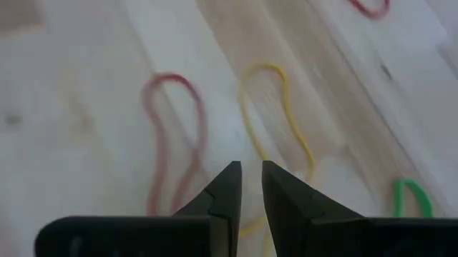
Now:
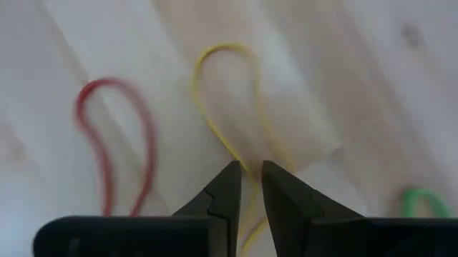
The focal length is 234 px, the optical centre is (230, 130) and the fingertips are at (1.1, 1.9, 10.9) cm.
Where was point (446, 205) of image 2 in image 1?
[427, 195]
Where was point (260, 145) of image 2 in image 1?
[288, 137]
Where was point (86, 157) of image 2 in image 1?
[145, 133]
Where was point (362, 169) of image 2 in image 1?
[363, 162]
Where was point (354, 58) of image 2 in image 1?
[352, 83]
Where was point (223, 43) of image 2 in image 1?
[263, 62]
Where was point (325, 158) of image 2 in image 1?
[336, 152]
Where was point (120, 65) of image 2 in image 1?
[183, 65]
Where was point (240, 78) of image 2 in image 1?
[275, 89]
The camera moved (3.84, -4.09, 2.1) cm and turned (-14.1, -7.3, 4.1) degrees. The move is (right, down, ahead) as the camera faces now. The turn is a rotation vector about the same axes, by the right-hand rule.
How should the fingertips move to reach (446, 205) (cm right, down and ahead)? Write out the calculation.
In image 1: (427, 195)
Lens distortion: small
Without the rotation = (427, 195) rotated by (14.1, 7.3, -4.1) degrees = (479, 124)
Disparity in y = 124 − 205 = -81 px
Pixels from centre = 124 − 130 = -6 px
Depth = (focal length × move down − pixels from centre × move ahead) ÷ disparity = (234 × (-4.09) − (-6) × 2.1) ÷ (-81) = (-957.06 − (-12.6)) ÷ (-81) = -944.46 ÷ (-81) = 11.7 cm
Right of the camera = (x − centre x) × depth ÷ focal length = (446 − 230) × 11.7 ÷ 234 = 10.8 cm
Down from the camera = (y − centre y) × depth ÷ focal length = (205 − 130) × 11.7 ÷ 234 = 3.8 cm
From the fingertips = (right, down, depth) − fingertips = (10.8, 3.8, 11.7) − (1.1, 1.9, 10.9) = (9.7, 1.9, 0.8) cm
Is that point where the fingertips would close? no
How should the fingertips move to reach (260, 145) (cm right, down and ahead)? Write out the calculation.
In image 1: (288, 137)
Lens distortion: small
Without the rotation = (288, 137) rotated by (14.1, 7.3, -4.1) degrees = (321, 72)
Disparity in y = 72 − 145 = -73 px
Pixels from centre = 72 − 130 = -58 px
Depth = (focal length × move down − pixels from centre × move ahead) ÷ disparity = (234 × (-4.09) − (-58) × 2.1) ÷ (-73) = (-957.06 − (-121.8)) ÷ (-73) = -835.26 ÷ (-73) = 11.4 cm
Right of the camera = (x − centre x) × depth ÷ focal length = (260 − 230) × 11.4 ÷ 234 = 1.5 cm
Down from the camera = (y − centre y) × depth ÷ focal length = (145 − 130) × 11.4 ÷ 234 = 0.7 cm
From the fingertips = (right, down, depth) − fingertips = (1.5, 0.7, 11.4) − (1.1, 1.9, 10.9) = (0.4, -1.2, 0.5) cm
Is that point where the fingertips would close? maybe
